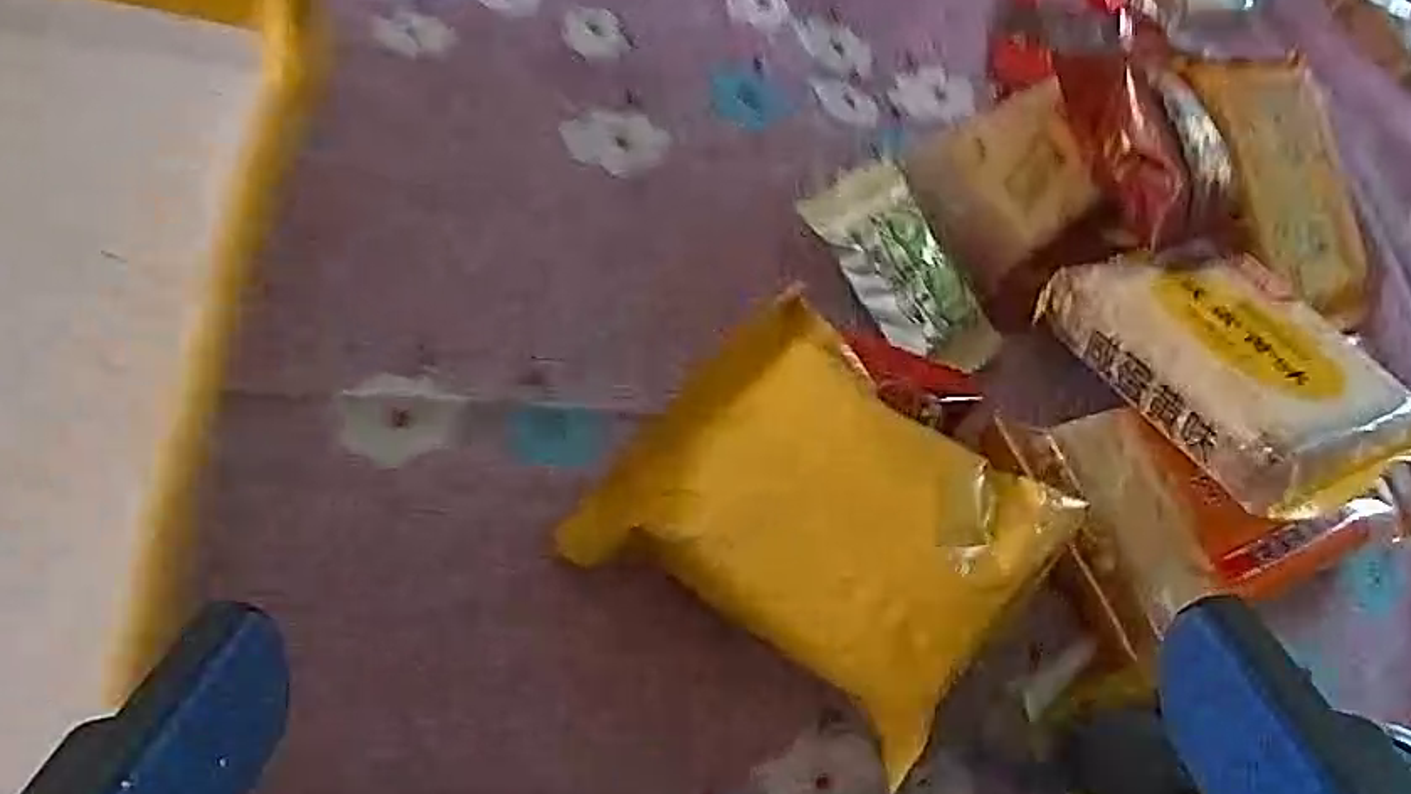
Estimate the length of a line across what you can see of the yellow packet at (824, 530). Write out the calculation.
Real size ≈ 7.1 cm
Opposite edges: (661, 414), (986, 647)
Size in the image = sqrt((986 - 661)^2 + (647 - 414)^2) = 400 px
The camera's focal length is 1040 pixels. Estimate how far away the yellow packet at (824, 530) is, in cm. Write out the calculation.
Depth = focal length * real size / size in the image = 1040 * 7.1 / 400 = 18.5 cm
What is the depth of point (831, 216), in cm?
23.7
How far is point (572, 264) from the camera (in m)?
0.230
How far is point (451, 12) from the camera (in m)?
0.270
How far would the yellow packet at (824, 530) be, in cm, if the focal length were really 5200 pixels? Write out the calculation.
Depth = focal length * real size / size in the image = 5200 * 7.1 / 400 = 92.3 cm
